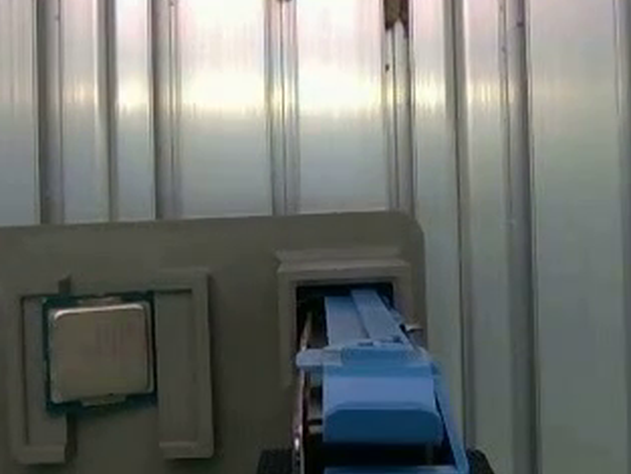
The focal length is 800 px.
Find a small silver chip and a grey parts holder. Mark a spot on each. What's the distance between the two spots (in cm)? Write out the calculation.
Small silver chip: pixel (99, 339), depth ≈ 25.5 cm
Grey parts holder: pixel (140, 468), depth ≈ 26.3 cm
Offset in the image plane ≈ 4.6 cm
Depth offset = 26.3 − 25.5 = 0.8 cm
Straight-line distance = √(offset in the image plane² + depth offset²) = √(4.6² + 0.8²) = 4.7 cm
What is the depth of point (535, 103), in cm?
27.6
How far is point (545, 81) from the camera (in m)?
0.277
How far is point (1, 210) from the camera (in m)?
0.275
